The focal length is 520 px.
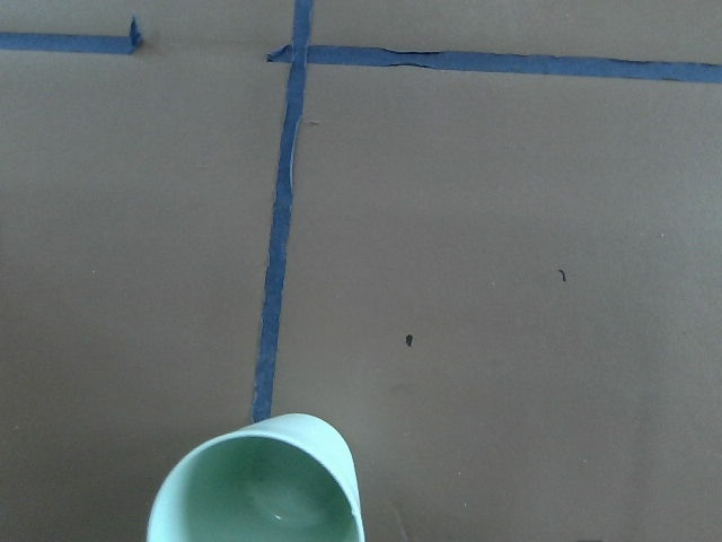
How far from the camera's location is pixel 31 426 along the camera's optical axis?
0.28 metres

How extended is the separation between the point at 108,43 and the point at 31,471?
0.772 feet

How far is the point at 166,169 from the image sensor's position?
281 millimetres

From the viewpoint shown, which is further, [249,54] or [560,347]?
[249,54]

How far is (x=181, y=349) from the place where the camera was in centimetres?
27.4

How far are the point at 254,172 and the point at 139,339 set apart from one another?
0.11m

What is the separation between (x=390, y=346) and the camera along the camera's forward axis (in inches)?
10.47

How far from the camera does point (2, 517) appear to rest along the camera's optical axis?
275 millimetres

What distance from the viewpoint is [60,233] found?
283 mm

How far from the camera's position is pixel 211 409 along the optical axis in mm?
271

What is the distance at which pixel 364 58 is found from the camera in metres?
0.28

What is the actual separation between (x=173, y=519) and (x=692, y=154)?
0.30 metres

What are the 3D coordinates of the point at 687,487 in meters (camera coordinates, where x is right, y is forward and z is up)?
(0.157, 0.251, -0.105)

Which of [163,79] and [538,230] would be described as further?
[163,79]

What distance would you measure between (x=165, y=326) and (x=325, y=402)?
0.09 meters

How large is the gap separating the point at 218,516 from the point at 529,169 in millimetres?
226

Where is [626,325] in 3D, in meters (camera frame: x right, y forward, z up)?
(0.131, 0.258, -0.028)

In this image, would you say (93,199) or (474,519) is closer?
(474,519)

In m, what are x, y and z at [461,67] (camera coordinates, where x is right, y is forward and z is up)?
(0.052, 0.272, 0.105)

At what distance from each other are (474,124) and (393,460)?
0.577ft

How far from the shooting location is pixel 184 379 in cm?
27.3
